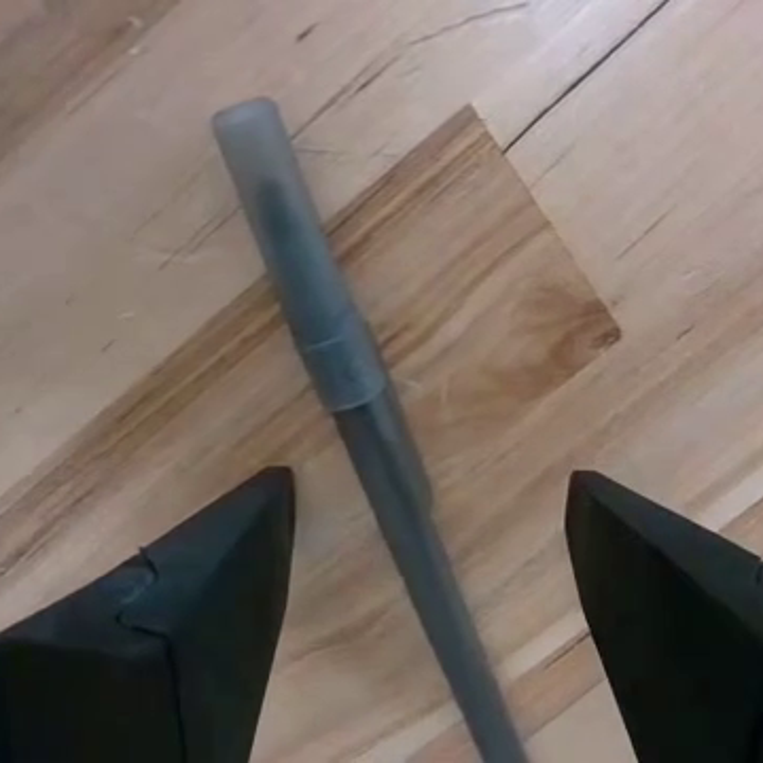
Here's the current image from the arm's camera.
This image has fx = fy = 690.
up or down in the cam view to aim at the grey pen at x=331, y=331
Up
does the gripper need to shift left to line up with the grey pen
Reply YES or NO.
YES
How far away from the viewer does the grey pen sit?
0.09 metres
